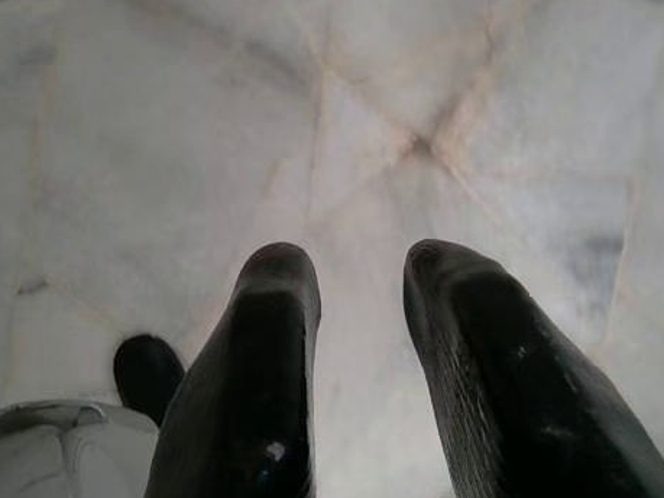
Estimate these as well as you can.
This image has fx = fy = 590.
**Question:** Out of the surface at column 463, row 264 and the surface at column 274, row 138, which is closer in?
**Answer:** That's the surface at column 463, row 264.

**Question:** Out of the surface at column 44, row 432 and the surface at column 48, row 113, which is closer in?
**Answer:** That's the surface at column 44, row 432.

**Question:** What's the distance to the surface at column 580, row 146 from the camera position in mm?
**Answer:** The depth is 749 millimeters.

**Question:** What distance separates the surface at column 149, row 245 from the camera in mm?
**Answer:** Somewhere near 664 millimeters.

**Question:** Say the depth of the surface at column 355, row 267. In mm, please.
**Answer:** About 698 millimeters.

**Question:** Distance of the surface at column 48, row 113 relative to the surface at column 463, row 264 in mm?
**Answer:** Just about 695 millimeters.

